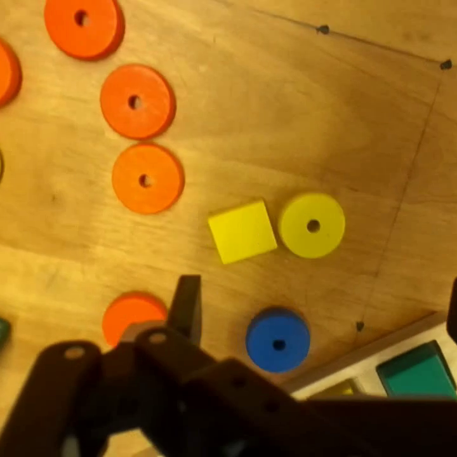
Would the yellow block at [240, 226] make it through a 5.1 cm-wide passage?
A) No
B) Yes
B
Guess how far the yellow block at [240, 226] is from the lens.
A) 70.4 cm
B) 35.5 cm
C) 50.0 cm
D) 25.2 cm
D
